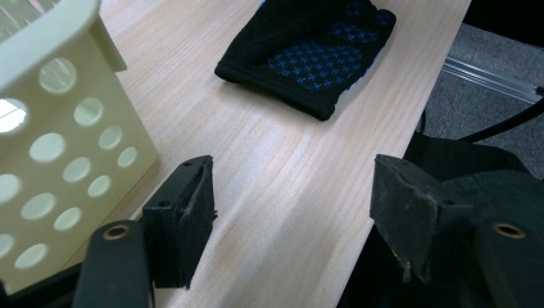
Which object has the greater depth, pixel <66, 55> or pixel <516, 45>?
Pixel <516, 45>
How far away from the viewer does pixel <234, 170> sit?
Approx. 14 cm
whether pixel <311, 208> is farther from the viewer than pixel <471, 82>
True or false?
False
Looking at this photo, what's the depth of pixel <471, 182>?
Approx. 23 cm
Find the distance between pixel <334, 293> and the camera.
Approx. 11 cm
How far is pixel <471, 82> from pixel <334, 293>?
Approx. 124 cm
